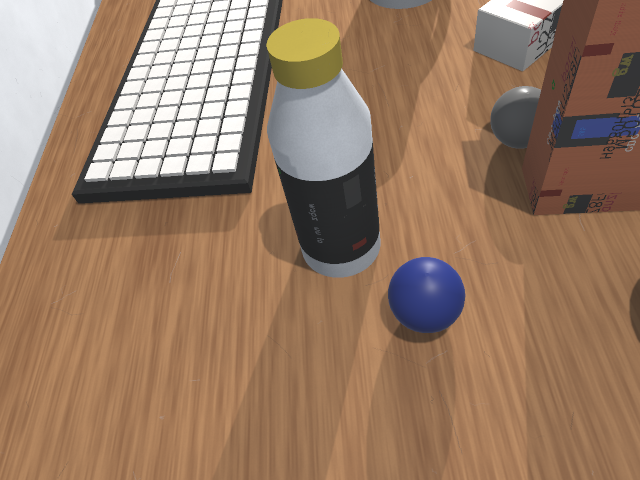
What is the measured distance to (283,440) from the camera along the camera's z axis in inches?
10.07

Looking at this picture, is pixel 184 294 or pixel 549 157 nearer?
pixel 549 157

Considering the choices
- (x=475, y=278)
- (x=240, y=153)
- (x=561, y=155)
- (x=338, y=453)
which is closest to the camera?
(x=338, y=453)

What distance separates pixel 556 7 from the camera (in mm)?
376

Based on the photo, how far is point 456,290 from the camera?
25.5 centimetres

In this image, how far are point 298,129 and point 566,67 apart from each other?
0.437ft

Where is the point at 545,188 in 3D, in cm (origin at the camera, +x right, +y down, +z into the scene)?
(12.9, -2.9, 29.4)

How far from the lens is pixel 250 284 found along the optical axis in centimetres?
31.4

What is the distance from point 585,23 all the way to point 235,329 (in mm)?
230

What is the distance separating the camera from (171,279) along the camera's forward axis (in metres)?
0.324

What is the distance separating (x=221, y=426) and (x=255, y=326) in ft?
0.189

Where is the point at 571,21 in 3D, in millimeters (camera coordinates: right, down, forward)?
(115, -100, 236)

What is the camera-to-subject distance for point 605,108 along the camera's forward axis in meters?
0.247

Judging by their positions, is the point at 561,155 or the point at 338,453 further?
the point at 561,155

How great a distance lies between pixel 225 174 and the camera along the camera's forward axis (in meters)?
0.354

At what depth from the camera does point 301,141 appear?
0.225 m

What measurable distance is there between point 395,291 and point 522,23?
23.8cm
